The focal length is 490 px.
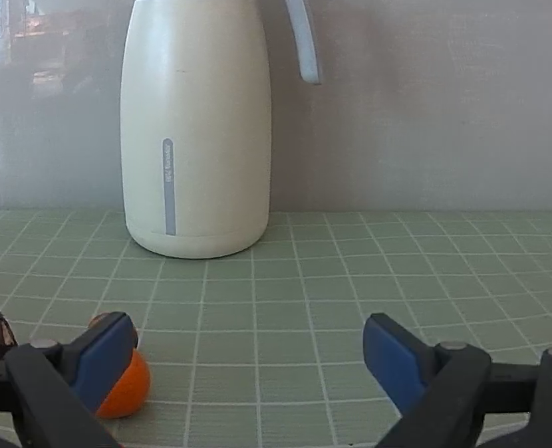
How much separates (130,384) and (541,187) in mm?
507

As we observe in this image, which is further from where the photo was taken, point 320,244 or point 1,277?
point 320,244

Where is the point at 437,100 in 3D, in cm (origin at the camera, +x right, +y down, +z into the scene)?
(17.1, -12.8, 49.1)

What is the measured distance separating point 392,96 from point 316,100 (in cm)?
7.9

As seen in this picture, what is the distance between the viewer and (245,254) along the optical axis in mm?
410

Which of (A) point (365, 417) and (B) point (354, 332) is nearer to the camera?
(A) point (365, 417)

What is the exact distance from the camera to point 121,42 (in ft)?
1.496

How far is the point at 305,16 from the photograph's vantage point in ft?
1.155

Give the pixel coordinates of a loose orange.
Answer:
(128, 388)

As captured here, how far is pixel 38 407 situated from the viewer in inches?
2.63

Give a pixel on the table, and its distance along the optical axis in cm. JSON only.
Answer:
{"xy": [394, 285], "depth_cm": 36.9}

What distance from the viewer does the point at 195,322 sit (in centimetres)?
31.9

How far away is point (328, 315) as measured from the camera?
0.331 m

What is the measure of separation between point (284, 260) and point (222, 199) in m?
0.072

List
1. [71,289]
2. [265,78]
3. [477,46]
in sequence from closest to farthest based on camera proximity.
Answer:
1. [71,289]
2. [265,78]
3. [477,46]

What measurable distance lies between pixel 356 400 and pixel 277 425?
4.7 centimetres

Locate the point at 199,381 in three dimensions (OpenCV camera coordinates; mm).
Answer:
(-42, 88, 265)

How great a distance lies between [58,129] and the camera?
1.591 ft

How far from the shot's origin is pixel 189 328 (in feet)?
1.026
